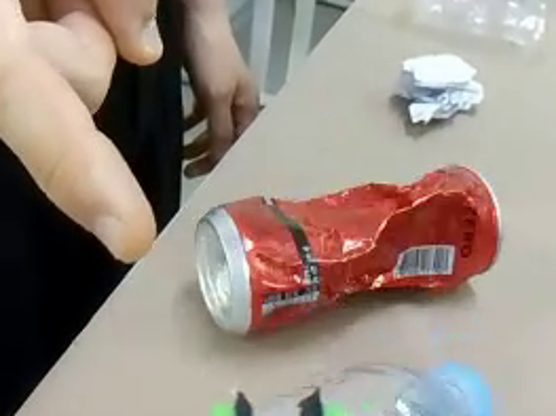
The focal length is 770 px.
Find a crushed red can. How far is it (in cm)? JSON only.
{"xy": [280, 260], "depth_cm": 27.9}
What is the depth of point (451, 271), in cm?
31.8
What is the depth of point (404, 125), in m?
0.452
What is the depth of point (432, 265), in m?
0.313
